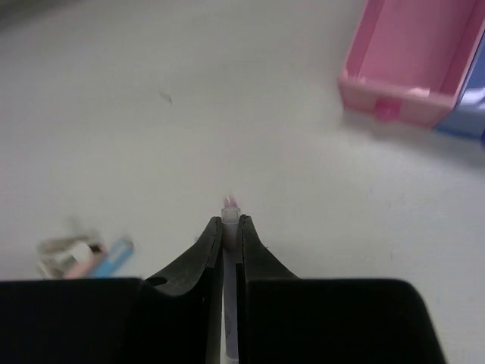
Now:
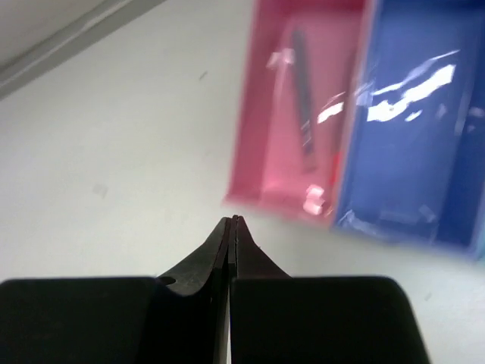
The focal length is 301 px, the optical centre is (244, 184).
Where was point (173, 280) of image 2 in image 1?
on the gripper
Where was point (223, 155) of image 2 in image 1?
[309, 82]
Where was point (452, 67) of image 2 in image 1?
out of view
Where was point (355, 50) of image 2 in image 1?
out of view
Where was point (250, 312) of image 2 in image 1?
on the gripper
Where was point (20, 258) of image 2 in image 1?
[67, 175]
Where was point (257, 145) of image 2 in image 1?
[357, 64]
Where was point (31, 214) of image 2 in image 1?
[88, 131]
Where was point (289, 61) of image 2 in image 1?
out of view
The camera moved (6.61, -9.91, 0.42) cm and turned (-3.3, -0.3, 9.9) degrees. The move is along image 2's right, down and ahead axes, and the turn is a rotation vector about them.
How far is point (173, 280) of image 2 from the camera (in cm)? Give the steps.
Same point in image 1: it moves with the camera, so can't triangulate
Estimated depth ≈ 7.3 cm
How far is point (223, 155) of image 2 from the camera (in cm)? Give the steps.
Same point in image 1: (309, 82)
Lens distortion: small
Without the rotation = (309, 82) rotated by (3.3, 0.3, -9.9) degrees = (292, 52)
Shift in y = 52 - 155 = -103 px
Pixels from centre = 52 - 184 = -132 px
Depth = (focal length × move down - pixels from centre × move ahead) / shift = (301 × (-9.91) - (-132) × 0.42) / (-103) = (-2982.91 - (-55.44)) / (-103) = -2927.47 / (-103) = 28.4 cm
